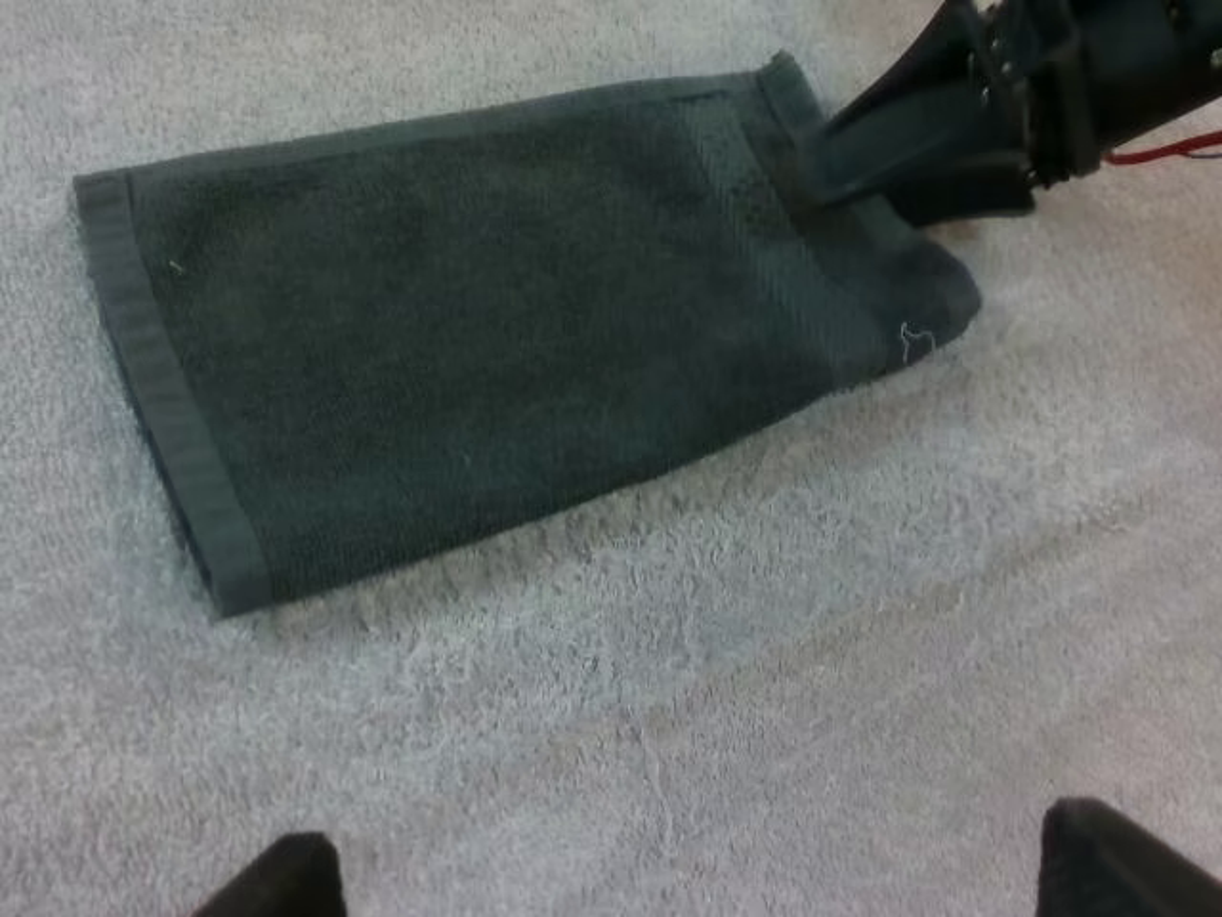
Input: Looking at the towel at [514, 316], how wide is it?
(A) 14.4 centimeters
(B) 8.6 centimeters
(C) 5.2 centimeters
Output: A
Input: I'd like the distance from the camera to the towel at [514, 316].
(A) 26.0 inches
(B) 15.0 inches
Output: B
